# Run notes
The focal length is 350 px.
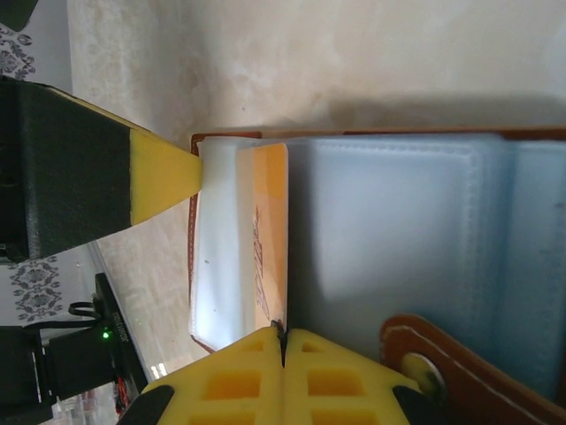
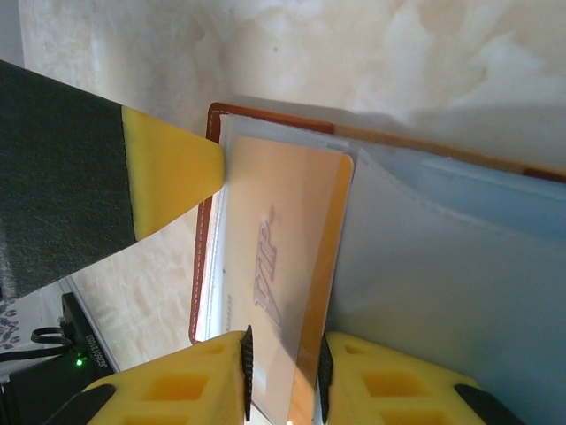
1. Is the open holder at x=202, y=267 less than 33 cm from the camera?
yes
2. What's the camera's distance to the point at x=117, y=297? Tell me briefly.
Looks like 26.2 cm.
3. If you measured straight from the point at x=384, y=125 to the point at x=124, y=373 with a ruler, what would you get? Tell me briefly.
approx 7.8 cm
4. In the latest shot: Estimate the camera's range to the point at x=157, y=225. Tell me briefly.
9.7 cm.
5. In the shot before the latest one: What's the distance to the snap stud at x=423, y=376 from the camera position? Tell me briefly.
The snap stud at x=423, y=376 sits about 6.7 cm away.
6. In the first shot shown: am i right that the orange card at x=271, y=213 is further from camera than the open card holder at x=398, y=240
yes
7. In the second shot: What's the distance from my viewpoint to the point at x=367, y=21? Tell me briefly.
8.2 cm or so.
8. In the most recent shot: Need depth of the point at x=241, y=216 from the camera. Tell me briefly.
11.9 cm or so.
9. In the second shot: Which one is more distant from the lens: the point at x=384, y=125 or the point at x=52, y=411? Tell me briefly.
Probably the point at x=52, y=411.
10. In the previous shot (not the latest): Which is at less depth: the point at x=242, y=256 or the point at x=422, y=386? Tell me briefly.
It's the point at x=422, y=386.
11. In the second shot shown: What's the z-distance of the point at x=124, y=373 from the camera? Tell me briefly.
The depth is 6.8 cm.
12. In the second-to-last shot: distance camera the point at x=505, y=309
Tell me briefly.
6.2 cm, roughly.
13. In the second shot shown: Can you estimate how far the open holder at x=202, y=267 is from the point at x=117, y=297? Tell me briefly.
approx 14.8 cm
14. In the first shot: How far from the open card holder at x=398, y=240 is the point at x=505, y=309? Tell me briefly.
approx 2.3 cm
